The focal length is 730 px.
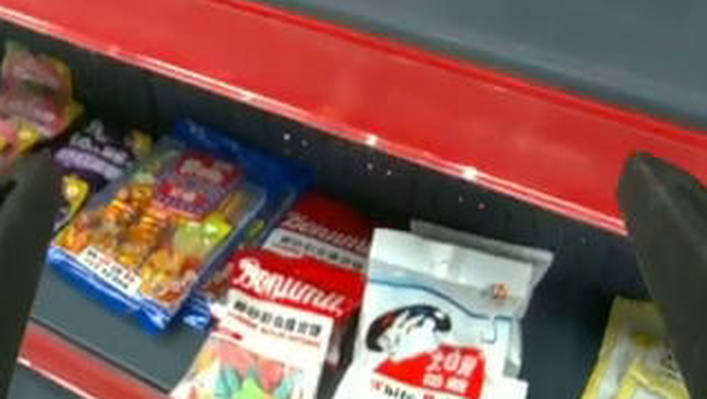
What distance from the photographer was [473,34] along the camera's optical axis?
273 millimetres

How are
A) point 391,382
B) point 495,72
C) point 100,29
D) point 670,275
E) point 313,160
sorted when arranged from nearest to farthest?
point 670,275, point 495,72, point 100,29, point 391,382, point 313,160

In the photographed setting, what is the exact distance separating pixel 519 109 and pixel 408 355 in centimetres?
38.7

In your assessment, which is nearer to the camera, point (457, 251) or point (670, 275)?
point (670, 275)

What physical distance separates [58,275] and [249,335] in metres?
0.213

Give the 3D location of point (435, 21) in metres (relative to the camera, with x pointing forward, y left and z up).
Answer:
(0.280, -0.030, 0.067)

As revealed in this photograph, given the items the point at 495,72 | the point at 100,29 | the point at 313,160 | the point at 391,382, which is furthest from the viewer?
the point at 313,160

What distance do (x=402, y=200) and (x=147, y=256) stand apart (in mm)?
270

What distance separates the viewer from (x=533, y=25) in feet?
0.929

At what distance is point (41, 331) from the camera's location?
66.3 cm

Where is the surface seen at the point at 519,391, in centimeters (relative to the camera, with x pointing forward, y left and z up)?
(61.0, -13.4, -15.8)

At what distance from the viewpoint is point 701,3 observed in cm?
30.6

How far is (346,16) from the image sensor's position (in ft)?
0.920

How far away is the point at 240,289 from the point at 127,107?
1.076ft

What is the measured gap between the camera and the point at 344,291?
65.2cm

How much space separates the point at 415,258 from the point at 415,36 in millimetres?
412

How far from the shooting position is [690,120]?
0.817 feet

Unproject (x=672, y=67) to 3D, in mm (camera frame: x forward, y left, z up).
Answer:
(268, -111, 46)

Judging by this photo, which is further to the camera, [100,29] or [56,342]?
[56,342]

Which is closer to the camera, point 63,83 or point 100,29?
point 100,29

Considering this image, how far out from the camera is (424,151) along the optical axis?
0.276m

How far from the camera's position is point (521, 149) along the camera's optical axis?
0.870ft

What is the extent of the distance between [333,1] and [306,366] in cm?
39.8
